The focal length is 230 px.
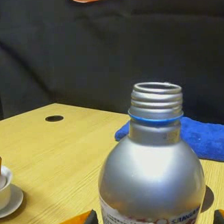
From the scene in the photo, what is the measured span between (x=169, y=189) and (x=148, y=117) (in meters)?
0.04

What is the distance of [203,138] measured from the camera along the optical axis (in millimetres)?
408

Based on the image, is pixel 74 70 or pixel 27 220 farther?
pixel 74 70

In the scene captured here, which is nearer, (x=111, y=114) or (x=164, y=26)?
(x=164, y=26)

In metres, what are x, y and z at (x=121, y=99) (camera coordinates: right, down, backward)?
(0.027, -0.042, -0.632)

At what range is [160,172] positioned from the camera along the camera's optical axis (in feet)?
0.30

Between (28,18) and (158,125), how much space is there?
0.84 metres

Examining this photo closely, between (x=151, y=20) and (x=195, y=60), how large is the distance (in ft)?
0.52

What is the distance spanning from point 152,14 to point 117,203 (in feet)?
1.68

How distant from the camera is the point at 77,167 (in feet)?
1.19

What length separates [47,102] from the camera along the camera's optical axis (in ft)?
2.72

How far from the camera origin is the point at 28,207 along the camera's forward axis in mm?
253

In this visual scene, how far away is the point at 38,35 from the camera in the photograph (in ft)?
2.39

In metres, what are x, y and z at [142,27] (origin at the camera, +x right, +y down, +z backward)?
(0.069, -0.243, -0.512)

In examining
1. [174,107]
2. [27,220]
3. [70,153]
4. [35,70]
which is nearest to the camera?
[174,107]

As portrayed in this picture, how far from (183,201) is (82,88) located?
0.64 meters

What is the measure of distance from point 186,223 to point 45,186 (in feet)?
0.85

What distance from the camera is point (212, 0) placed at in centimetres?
38.9

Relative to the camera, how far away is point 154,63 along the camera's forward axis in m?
0.54

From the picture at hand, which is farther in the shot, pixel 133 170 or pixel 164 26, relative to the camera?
pixel 164 26

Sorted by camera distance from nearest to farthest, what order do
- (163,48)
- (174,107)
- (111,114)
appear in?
1. (174,107)
2. (163,48)
3. (111,114)

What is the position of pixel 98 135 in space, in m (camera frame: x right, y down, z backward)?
(-0.032, 0.061, -0.499)

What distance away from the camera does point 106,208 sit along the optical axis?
10.6 cm
